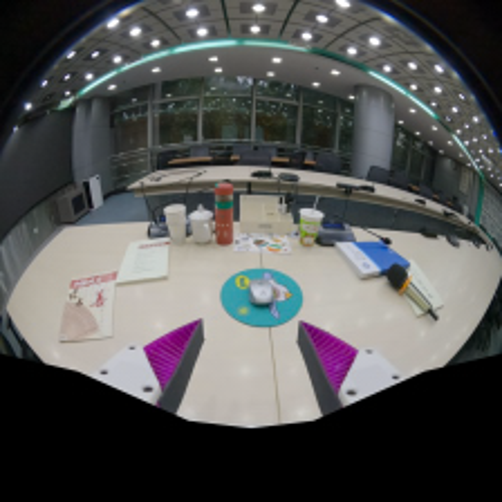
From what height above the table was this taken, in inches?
15 in.

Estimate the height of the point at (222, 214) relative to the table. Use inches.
5 in.

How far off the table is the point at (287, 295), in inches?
0 in.

